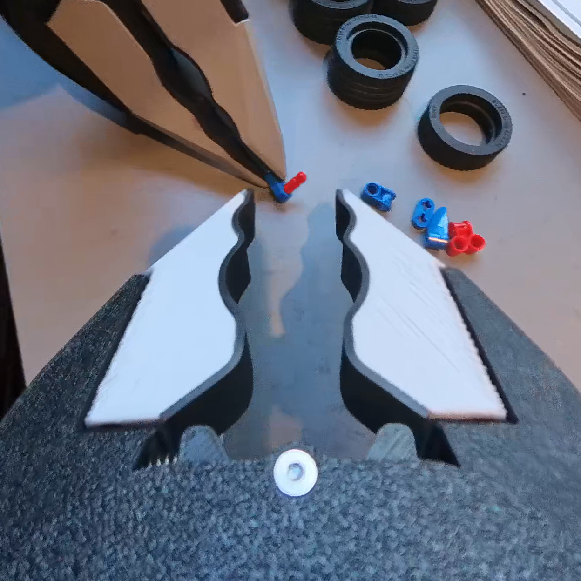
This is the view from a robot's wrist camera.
<question>how far apart point (279, 445) and point (36, 38)
Measure in cm. A rough figure will do.</question>
<answer>Looks like 18 cm.</answer>
<question>Along the optical axis, what's the offset from point (495, 396) to point (279, 445) (cm)? A rough figure will do.</question>
<answer>My estimate is 8 cm.</answer>
<question>depth from camera for point (360, 233)
Measure in cm. A rough figure will do.</question>
<answer>Estimated at 11 cm.</answer>
<question>Depth reading at point (36, 38) (cm)? A rough figure will do.</question>
<answer>It's about 13 cm away.</answer>
<question>How distant is point (111, 12) from point (360, 233) (cm)? A rough figure will do.</question>
<answer>Around 12 cm, point to point.</answer>
